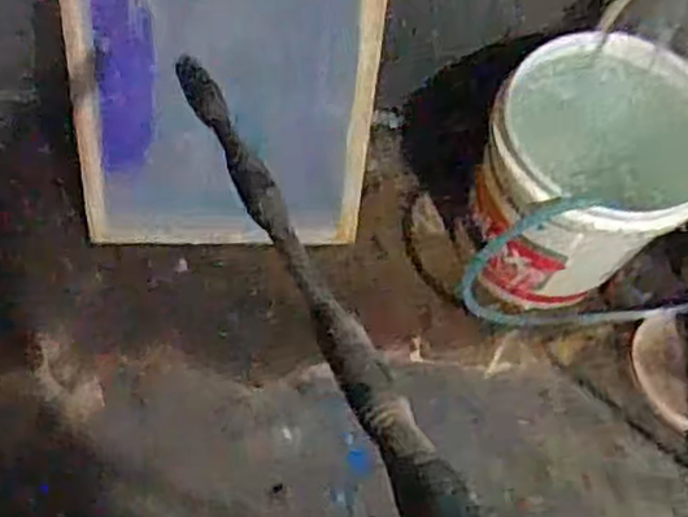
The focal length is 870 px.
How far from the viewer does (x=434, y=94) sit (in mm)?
1506

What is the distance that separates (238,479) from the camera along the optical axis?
136.4cm

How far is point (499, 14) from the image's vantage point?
1.411 meters

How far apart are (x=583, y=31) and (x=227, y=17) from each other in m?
0.531

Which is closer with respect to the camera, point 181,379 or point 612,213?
point 612,213

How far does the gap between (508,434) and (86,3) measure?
0.912 m

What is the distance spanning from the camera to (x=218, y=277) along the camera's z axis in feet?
4.911

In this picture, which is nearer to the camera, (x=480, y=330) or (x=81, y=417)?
(x=81, y=417)

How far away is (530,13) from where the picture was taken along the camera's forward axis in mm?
1391

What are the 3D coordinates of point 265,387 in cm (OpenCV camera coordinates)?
(-13.3, 21.6, 145.8)

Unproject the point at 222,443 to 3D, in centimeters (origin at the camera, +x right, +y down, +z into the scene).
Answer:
(-19.8, 30.1, 140.6)

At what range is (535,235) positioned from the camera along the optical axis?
131.9cm

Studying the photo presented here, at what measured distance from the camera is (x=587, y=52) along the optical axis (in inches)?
53.81

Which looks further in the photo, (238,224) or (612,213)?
(238,224)

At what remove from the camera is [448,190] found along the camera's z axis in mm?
1545

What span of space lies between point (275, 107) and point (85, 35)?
11.90 inches

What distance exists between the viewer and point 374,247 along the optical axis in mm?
1601

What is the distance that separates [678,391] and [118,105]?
101.3 cm

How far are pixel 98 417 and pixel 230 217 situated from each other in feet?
1.290

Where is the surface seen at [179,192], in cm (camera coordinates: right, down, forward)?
(-27.0, -10.8, 140.9)

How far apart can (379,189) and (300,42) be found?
38.8 cm
